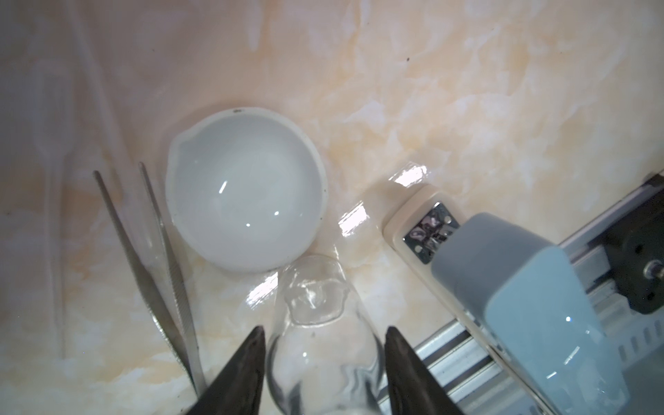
Prompt: Tell me how far it is between the small white dish located at (x=247, y=190) and the spot at (x=136, y=21). In millimeters, please. Format: JSON
Response: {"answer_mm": 80}

Prompt: how far away is the small white dish located at (x=247, y=190) from the camera in this shot
In millimeters, please. Format: JSON
Response: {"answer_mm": 107}

Prompt: How far away does the spot at (x=486, y=360) sit from the point where this was shot? In millimeters, please. Format: JSON
Response: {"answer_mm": 165}

Prompt: Ranking the spot at (x=136, y=21) and the spot at (x=536, y=114) by distance from the camera, which comes out farther? Format: JSON
Response: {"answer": "spot at (x=536, y=114)"}

Prompt: What depth does the camera see the spot at (x=482, y=31) at? In millimeters, please. Format: JSON
Response: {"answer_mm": 116}

Prompt: Which is further off, the spot at (x=92, y=259) or the spot at (x=151, y=393)? Format: JSON
Response: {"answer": "spot at (x=151, y=393)"}

Prompt: Find the depth of the spot at (x=92, y=319). In millimeters, please. Format: JSON
Response: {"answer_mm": 123}

